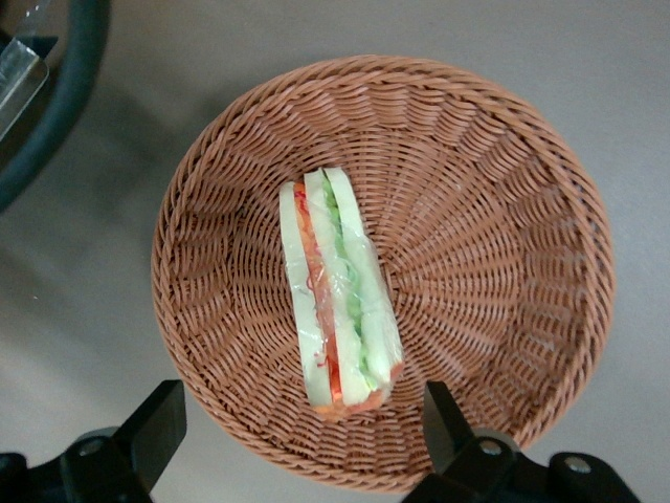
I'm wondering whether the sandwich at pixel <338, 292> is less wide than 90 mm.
yes

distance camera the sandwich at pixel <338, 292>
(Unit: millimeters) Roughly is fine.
219 mm

